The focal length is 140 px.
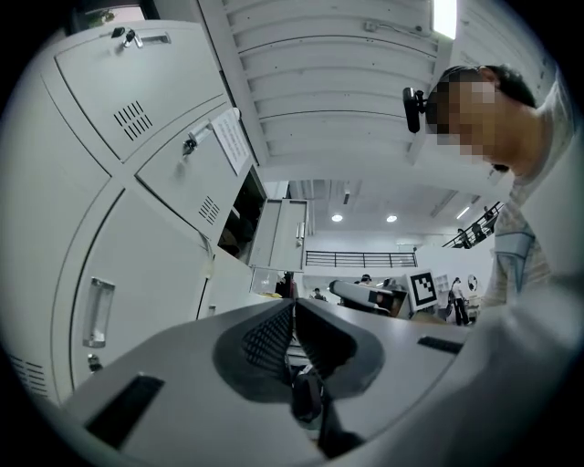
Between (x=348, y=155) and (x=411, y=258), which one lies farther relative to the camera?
(x=411, y=258)

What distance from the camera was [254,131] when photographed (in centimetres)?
126.7

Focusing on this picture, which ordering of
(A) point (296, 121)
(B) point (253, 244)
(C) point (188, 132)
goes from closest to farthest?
(C) point (188, 132) < (B) point (253, 244) < (A) point (296, 121)

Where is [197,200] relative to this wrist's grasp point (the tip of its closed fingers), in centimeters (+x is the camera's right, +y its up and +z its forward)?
(-26.2, 14.2, 20.5)

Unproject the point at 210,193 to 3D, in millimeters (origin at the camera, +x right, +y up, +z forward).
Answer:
(-245, 117, 359)

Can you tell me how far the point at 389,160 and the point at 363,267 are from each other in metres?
5.719

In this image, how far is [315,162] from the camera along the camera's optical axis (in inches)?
59.14

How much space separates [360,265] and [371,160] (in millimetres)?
5738

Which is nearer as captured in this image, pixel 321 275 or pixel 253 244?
pixel 253 244

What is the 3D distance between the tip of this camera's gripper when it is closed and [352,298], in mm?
150

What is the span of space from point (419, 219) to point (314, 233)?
5.231 m

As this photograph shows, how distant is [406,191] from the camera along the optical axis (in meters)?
4.030

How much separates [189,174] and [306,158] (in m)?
1.554

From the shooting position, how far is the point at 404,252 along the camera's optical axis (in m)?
5.880

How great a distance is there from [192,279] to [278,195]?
2352 millimetres

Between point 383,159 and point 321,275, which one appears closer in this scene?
point 383,159

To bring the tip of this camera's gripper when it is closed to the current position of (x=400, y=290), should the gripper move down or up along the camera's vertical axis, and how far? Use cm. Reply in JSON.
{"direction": "down", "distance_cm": 4.2}

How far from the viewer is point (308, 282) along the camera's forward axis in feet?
20.133

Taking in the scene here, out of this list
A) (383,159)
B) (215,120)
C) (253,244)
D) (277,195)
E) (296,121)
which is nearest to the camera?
(215,120)

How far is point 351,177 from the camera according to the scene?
1544 millimetres

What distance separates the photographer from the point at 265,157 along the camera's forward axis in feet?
5.186

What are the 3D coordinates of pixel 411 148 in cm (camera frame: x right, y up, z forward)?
(144.0, 105.3, 121.8)

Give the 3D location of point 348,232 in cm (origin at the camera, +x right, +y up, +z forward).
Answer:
(276.2, 7.3, 673.3)

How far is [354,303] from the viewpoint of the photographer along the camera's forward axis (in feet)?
0.756

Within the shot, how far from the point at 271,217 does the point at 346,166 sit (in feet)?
4.039

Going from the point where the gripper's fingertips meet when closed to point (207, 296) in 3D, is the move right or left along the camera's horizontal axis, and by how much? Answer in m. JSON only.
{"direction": "left", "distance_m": 0.259}

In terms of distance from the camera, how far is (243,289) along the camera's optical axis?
1.785 feet
